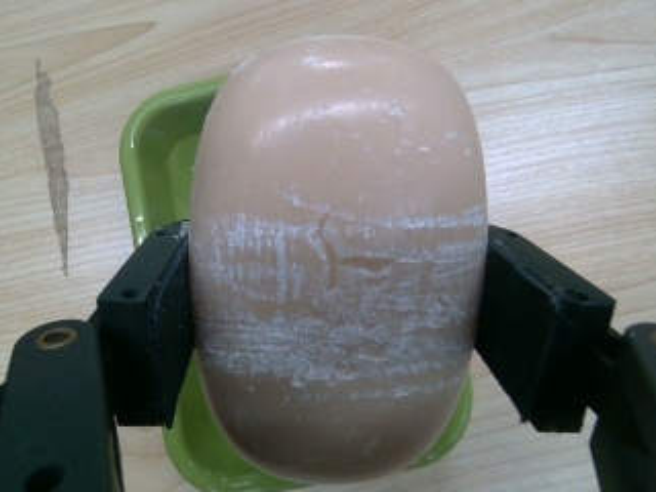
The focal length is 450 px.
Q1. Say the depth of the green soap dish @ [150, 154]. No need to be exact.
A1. That's 15 centimeters.

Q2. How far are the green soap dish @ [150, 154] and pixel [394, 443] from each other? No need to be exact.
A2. About 12 centimeters.

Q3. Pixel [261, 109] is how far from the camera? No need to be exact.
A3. Around 7 centimeters.

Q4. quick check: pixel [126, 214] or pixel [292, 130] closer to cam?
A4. Pixel [292, 130] is the nearer one.

